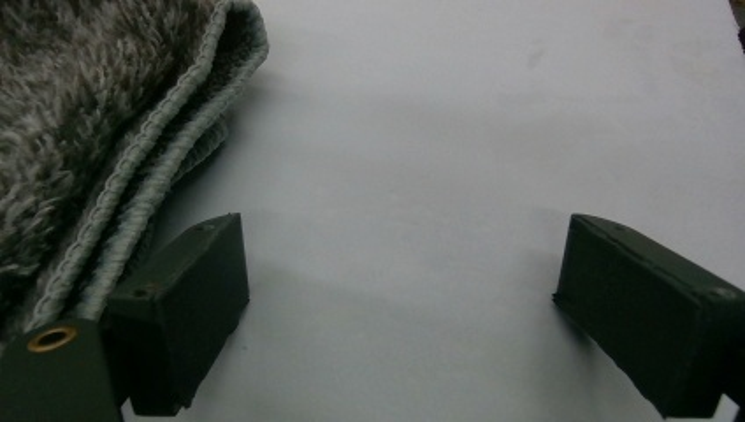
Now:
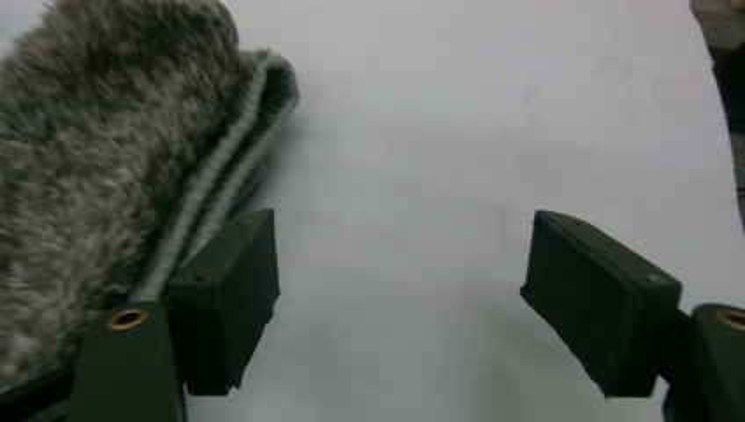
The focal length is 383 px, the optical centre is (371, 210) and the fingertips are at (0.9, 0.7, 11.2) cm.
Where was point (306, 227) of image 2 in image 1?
[279, 206]
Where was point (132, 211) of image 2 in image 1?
[40, 172]
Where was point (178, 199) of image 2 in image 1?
[109, 160]
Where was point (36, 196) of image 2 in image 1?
out of view
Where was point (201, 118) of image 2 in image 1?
[139, 62]
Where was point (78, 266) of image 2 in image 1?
out of view
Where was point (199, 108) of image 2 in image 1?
[137, 48]
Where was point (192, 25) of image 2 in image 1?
out of view
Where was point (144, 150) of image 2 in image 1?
[60, 96]
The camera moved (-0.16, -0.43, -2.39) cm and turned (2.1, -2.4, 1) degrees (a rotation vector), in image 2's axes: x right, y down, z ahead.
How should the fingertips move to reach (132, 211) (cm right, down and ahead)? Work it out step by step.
In image 1: (40, 172)
Lens distortion: small
With the camera's turn undone = (40, 172) rotated by (-2.1, 2.4, -1) degrees = (67, 193)
Disparity in x = 67 − 132 = -65 px
Pixels from centre = 67 − 371 = -304 px
Depth = (focal length × move right − pixels from centre × move ahead) ÷ disparity = (383 × (-0.16) − (-304) × (-2.39)) ÷ (-65) = (-61.28 − 726.56) ÷ (-65) = -787.84 ÷ (-65) = 12.1 cm
Right of the camera = (x − centre x) × depth ÷ focal length = (132 − 371) × 12.1 ÷ 383 = -7.6 cm
Down from the camera = (y − centre y) × depth ÷ focal length = (211 − 210) × 12.1 ÷ 383 = 0.0 cm
Offset = (right, down, depth) − fingertips = (-7.6, 0.0, 12.1) − (0.9, 0.7, 11.2) = (-8.5, -0.7, 0.9) cm
Between the fingers? no
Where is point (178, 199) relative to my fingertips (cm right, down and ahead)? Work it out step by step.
In image 1: (109, 160)
Lens distortion: small
With the camera's turn undone = (109, 160) rotated by (-2.1, 2.4, -1) degrees = (132, 180)
Disparity in x = 132 − 178 = -46 px
Pixels from centre = 132 − 371 = -239 px
Depth = (focal length × move right − pixels from centre × move ahead) ÷ disparity = (383 × (-0.16) − (-239) × (-2.39)) ÷ (-46) = (-61.28 − 571.21) ÷ (-46) = -632.49 ÷ (-46) = 13.7 cm
Right of the camera = (x − centre x) × depth ÷ focal length = (178 − 371) × 13.7 ÷ 383 = -6.9 cm
Down from the camera = (y − centre y) × depth ÷ focal length = (199 − 210) × 13.7 ÷ 383 = -0.4 cm
Offset = (right, down, depth) − fingertips = (-6.9, -0.4, 13.7) − (0.9, 0.7, 11.2) = (-7.8, -1.1, 2.5) cm
Between the fingers? no
